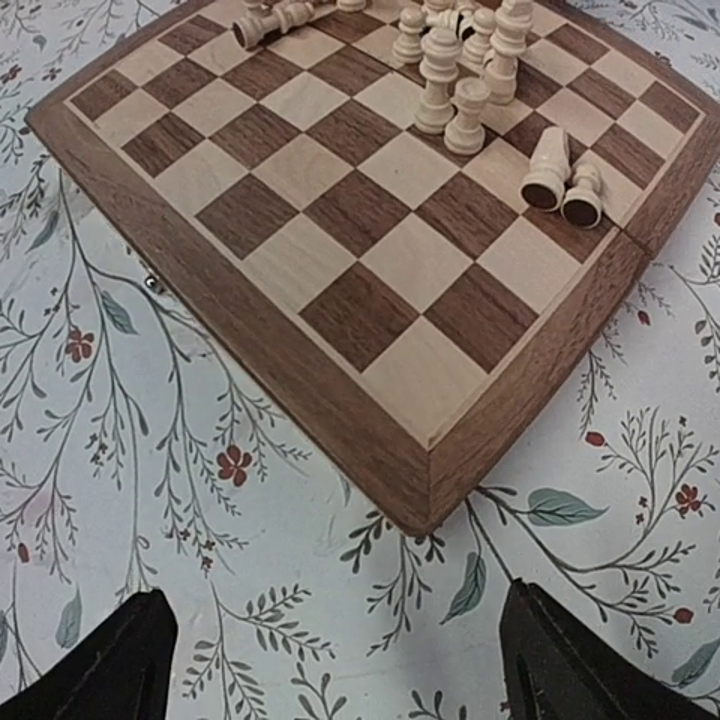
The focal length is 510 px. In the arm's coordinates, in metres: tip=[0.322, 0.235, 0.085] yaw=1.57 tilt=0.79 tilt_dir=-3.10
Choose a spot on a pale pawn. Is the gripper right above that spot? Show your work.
Pale pawn: at (464, 134)
Going straight down, the gripper lands at: (342, 583)
Error right in the image ≈ 0.055 m
Error up in the image ≈ 0.164 m
Image right, in the arm's axes = (cos(yaw), sin(yaw)) = (cos(1.57), sin(1.57)) = (0.001, 1.000)
Image up, in the arm's axes = (-sin(yaw), cos(yaw)) = (-1.000, 0.001)
Move = error right · image right + error up · image up = 0.055 · (0.001, 1.000) + 0.164 · (-1.000, 0.001) = (-0.164, 0.055) m
Target = tip + move = (0.322, 0.235) + (-0.164, 0.055) = (0.158, 0.290) m
Length of the move = √((-0.164)² + 0.055²) = 0.173 m
Lined up (within 0.02 m)? 0.173 ≥ 0.02, so no
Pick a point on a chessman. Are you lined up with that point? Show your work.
Chessman: at (443, 33)
Going straight down, the gripper lands at: (342, 583)
Error right in the image ≈ 0.046 m
Error up in the image ≈ 0.189 m
Image right, in the arm's axes = (cos(yaw), sin(yaw)) = (cos(1.57), sin(1.57)) = (0.001, 1.000)
Image up, in the arm's axes = (-sin(yaw), cos(yaw)) = (-1.000, 0.001)
Move = error right · image right + error up · image up = 0.046 · (0.001, 1.000) + 0.189 · (-1.000, 0.001) = (-0.189, 0.046) m
Target = tip + move = (0.322, 0.235) + (-0.189, 0.046) = (0.133, 0.281) m
Length of the move = √((-0.189)² + 0.046²) = 0.195 m
Lined up (within 0.02 m)? 0.195 ≥ 0.02, so no
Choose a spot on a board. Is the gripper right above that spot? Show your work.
Board: at (374, 269)
Going straight down, the gripper lands at: (342, 583)
Error right in the image ≈ 0.015 m
Error up in the image ≈ 0.107 m
Image right, in the arm's axes = (cos(yaw), sin(yaw)) = (cos(1.57), sin(1.57)) = (0.001, 1.000)
Image up, in the arm's axes = (-sin(yaw), cos(yaw)) = (-1.000, 0.001)
Move = error right · image right + error up · image up = 0.015 · (0.001, 1.000) + 0.107 · (-1.000, 0.001) = (-0.107, 0.015) m
Target = tip + move = (0.322, 0.235) + (-0.107, 0.015) = (0.215, 0.250) m
Length of the move = √((-0.107)² + 0.015²) = 0.108 m
Lined up (within 0.02 m)? 0.108 ≥ 0.02, so no
